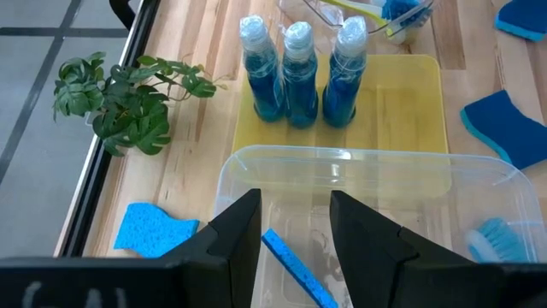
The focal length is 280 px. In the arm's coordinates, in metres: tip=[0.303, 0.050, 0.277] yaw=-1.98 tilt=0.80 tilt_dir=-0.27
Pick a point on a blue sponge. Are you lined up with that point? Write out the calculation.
Blue sponge: pixel (294, 273)
Spot straight below the gripper: (313, 262)
Offset right in the image: about -0.019 m
Offset up in the image: about -0.017 m
Image right, in the arm's axes = (cos(yaw), sin(yaw)) = (cos(-1.98), sin(-1.98)) = (-0.398, -0.917)
Image up, in the arm's axes = (-sin(yaw), cos(yaw)) = (0.917, -0.398)
Move = offset right * image right + offset up * image up = -0.019 * (-0.398, -0.917) + (-0.017) * (0.917, -0.398) = (-0.008, 0.024) m
New position = tip + move = (0.303, 0.050) + (-0.008, 0.024) = (0.295, 0.074) m
Length of the move = sqrt((-0.008)^2 + 0.024^2) = 0.025 m
Lined up (within 0.02 m)? 0.025 >= 0.02, so no
